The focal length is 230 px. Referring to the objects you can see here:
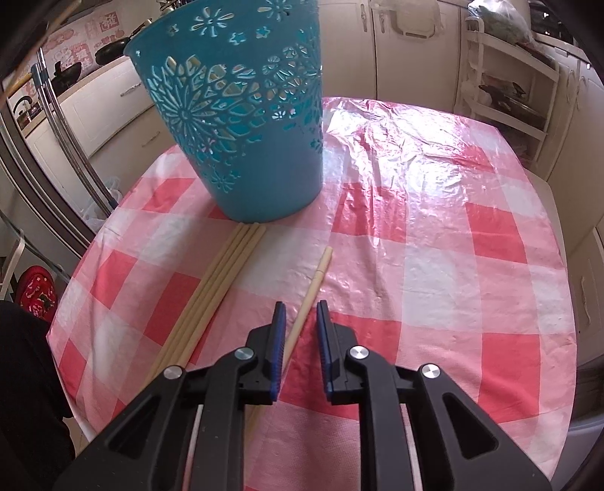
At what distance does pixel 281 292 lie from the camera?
0.463ft

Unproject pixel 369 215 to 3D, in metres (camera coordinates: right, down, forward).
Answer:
(0.050, -0.028, 0.166)

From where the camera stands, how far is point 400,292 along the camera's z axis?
0.420 ft

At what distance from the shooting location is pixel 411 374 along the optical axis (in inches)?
2.75

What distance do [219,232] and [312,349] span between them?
4.61 inches

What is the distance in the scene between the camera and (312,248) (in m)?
0.157

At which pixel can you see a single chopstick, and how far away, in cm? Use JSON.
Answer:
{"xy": [320, 270], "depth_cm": 14.6}

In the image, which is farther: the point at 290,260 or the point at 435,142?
the point at 435,142

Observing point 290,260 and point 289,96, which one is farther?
point 290,260

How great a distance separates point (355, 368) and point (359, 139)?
0.765 feet

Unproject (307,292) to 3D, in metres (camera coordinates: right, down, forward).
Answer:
(0.003, 0.024, 0.139)

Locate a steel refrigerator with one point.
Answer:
(28,163)

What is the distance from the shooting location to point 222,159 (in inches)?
4.97

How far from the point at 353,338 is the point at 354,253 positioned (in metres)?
0.071

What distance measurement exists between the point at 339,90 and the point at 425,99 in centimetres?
40.0

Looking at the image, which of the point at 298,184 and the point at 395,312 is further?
the point at 298,184

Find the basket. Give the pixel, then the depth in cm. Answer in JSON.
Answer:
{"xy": [256, 159], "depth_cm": 12.9}

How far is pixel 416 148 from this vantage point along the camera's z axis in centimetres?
20.9

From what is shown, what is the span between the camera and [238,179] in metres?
0.140

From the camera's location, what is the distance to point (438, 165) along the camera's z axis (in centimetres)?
18.9
